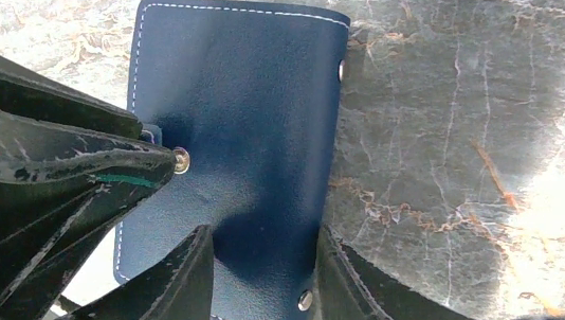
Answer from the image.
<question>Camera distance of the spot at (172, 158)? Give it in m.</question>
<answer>0.142 metres.</answer>
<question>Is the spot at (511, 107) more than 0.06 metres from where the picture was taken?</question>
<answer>Yep.</answer>
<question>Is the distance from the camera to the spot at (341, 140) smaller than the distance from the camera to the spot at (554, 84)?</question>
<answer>Nope.</answer>
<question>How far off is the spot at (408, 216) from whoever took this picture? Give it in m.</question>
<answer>0.142 metres.</answer>
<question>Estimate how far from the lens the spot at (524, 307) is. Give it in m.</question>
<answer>0.130 metres.</answer>
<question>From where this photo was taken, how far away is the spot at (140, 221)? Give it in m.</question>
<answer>0.161 metres.</answer>
